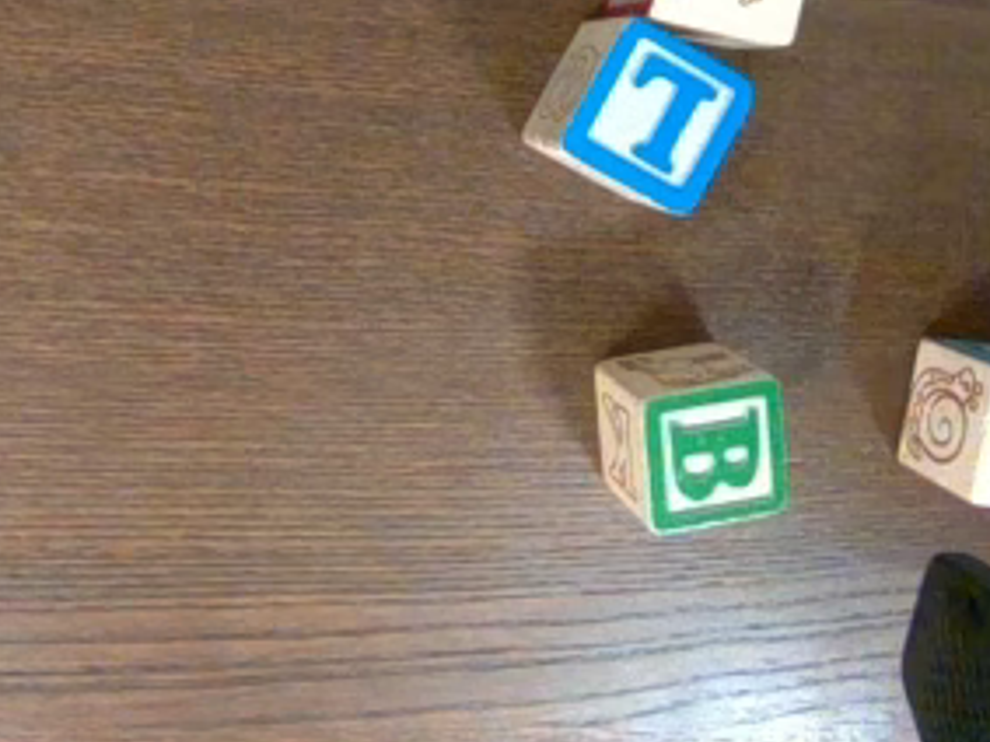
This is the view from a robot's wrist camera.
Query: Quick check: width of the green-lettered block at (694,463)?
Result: 1.5 inches wide.
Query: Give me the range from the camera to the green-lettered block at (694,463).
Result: 9.2 inches, roughly.
